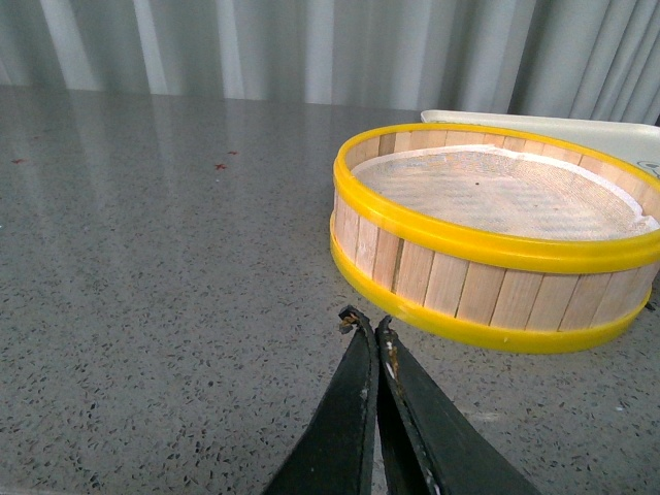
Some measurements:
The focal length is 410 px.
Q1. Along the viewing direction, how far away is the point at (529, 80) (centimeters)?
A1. 70.9

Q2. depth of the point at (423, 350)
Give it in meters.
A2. 0.220

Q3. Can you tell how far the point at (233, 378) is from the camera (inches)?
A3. 7.8

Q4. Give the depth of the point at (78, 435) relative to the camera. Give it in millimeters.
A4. 169

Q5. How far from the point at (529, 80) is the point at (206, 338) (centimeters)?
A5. 72.8

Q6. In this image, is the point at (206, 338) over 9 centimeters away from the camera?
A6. yes

